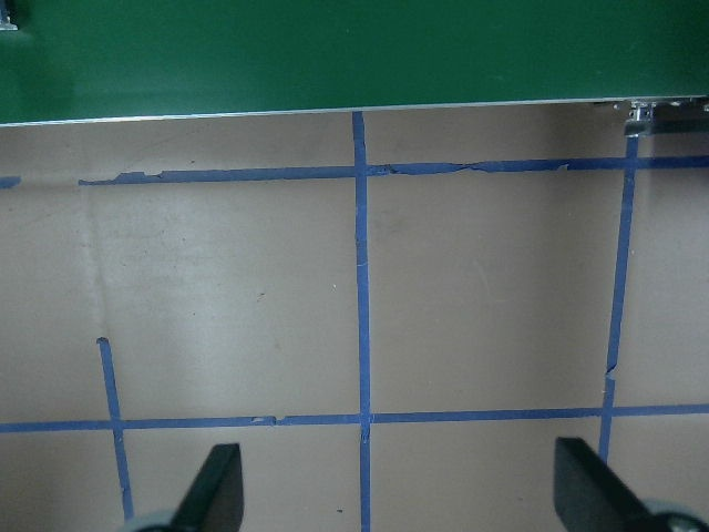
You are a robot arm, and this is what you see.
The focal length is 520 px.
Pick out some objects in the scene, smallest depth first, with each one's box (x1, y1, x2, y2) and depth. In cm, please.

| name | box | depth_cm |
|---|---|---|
| green board | [0, 0, 709, 124] | 36.6 |
| metal bracket | [625, 98, 709, 137] | 40.1 |

